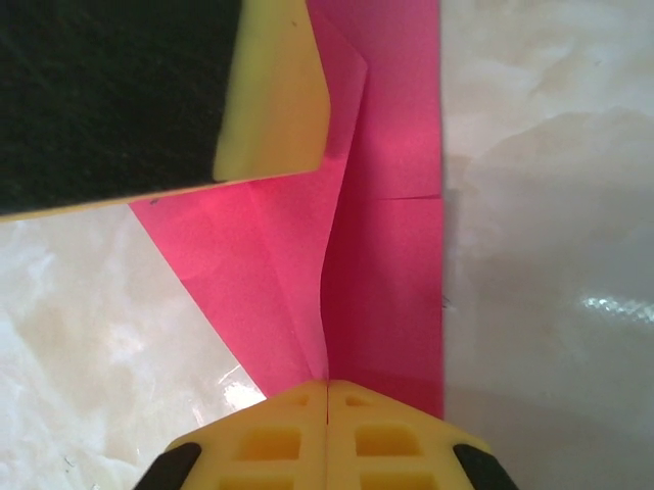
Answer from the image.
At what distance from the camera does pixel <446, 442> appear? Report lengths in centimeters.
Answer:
approx. 6.3 centimeters
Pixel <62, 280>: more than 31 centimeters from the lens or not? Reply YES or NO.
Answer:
NO
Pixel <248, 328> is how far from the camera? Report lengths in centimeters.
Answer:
approx. 11.1 centimeters
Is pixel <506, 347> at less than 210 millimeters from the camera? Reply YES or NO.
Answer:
YES
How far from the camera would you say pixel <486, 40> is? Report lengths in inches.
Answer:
approx. 3.5 inches
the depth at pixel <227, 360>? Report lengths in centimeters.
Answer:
approx. 11.3 centimeters
